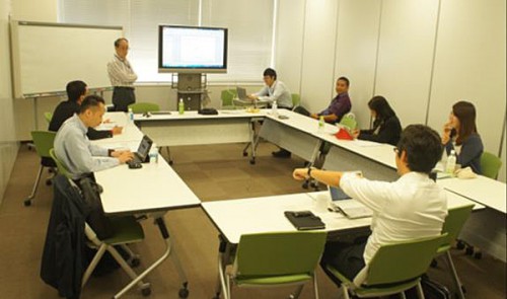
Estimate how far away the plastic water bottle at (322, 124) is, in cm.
527.3
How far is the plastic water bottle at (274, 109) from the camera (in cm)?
610.5
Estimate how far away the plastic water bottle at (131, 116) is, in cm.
518.8
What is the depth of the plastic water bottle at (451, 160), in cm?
311.1
